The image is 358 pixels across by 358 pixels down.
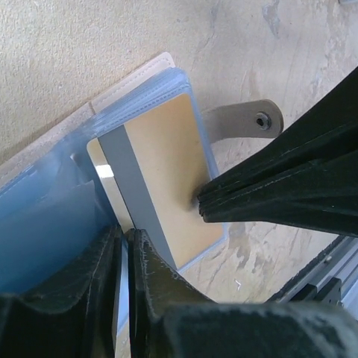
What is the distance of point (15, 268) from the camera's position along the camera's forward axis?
0.364 feet

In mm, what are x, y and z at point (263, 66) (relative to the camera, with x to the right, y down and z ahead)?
(64, -88, 259)

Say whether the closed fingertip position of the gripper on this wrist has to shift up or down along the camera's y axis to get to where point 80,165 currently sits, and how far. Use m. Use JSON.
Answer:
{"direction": "up", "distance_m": 0.031}

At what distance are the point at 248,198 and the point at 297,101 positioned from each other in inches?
8.31

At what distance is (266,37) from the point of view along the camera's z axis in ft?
0.845

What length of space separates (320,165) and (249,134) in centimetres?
6.6

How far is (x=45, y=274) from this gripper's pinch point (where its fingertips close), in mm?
40

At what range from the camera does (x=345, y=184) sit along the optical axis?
0.376 ft

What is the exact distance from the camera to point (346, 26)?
16.21 inches

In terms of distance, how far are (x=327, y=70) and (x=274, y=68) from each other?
0.135m

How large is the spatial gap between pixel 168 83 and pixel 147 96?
0.014 metres

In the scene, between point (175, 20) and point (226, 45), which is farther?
point (226, 45)

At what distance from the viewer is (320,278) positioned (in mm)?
431

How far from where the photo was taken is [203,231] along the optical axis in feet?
0.599

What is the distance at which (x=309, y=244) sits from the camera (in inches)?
15.26

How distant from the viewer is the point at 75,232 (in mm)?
128

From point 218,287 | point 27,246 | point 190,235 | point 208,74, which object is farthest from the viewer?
point 218,287

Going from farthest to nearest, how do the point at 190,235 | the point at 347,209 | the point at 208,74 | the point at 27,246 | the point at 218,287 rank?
the point at 218,287, the point at 208,74, the point at 190,235, the point at 347,209, the point at 27,246

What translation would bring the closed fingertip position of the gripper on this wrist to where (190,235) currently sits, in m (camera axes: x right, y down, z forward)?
(0.031, 0.005, 0.029)

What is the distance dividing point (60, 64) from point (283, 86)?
21.9cm

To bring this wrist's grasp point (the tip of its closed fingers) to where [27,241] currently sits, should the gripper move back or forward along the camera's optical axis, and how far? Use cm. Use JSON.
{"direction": "back", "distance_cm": 3.3}

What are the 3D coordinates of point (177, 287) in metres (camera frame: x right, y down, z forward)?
(-0.001, 0.027, 0.079)

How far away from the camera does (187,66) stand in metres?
0.189

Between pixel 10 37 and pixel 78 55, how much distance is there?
0.029 m

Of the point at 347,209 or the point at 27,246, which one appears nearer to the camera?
the point at 27,246

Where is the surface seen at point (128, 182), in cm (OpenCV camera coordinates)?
(-2.3, 0.2, 14.1)

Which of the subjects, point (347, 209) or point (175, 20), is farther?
point (175, 20)
